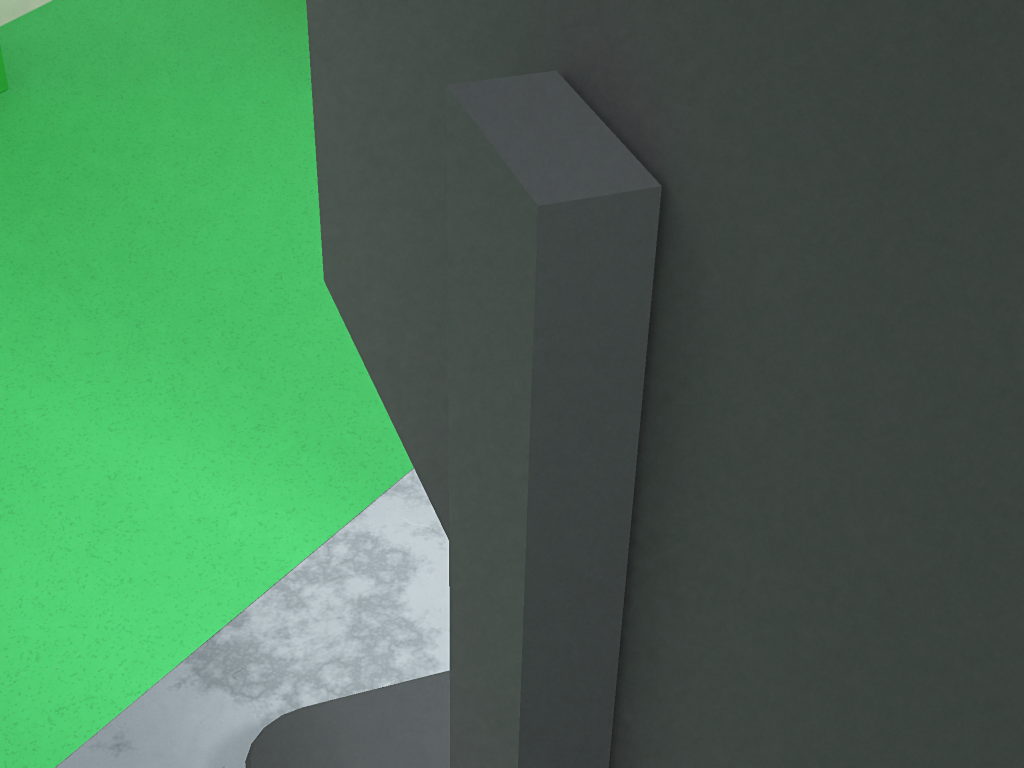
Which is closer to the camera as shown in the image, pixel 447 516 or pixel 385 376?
pixel 447 516

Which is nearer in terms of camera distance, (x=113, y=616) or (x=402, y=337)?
(x=402, y=337)

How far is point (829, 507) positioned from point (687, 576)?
2.71 inches

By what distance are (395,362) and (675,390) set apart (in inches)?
9.89

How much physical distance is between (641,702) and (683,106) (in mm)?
150

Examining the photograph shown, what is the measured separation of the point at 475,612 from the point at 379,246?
0.186 metres

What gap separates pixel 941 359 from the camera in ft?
0.668

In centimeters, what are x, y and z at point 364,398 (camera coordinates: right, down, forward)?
(-17.6, 1.7, 175.9)

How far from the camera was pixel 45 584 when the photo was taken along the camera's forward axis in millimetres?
1493

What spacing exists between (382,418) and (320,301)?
269mm

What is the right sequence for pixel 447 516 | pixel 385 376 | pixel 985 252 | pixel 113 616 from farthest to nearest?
pixel 113 616, pixel 385 376, pixel 447 516, pixel 985 252

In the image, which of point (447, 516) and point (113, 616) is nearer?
point (447, 516)

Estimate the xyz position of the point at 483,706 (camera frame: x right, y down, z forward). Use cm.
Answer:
(-0.7, 8.5, 38.7)

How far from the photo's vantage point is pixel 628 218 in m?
0.280

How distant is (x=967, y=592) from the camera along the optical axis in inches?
8.20

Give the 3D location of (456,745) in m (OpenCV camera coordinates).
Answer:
(-0.016, 0.105, 0.428)

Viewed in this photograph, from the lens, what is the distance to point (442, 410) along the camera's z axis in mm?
480

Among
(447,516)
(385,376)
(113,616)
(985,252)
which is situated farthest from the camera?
(113,616)

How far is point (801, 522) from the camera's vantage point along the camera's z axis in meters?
0.253

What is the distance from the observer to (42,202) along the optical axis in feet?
6.971

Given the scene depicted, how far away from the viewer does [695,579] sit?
0.993 feet

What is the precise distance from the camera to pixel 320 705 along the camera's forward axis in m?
0.525

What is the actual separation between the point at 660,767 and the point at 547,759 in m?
0.034
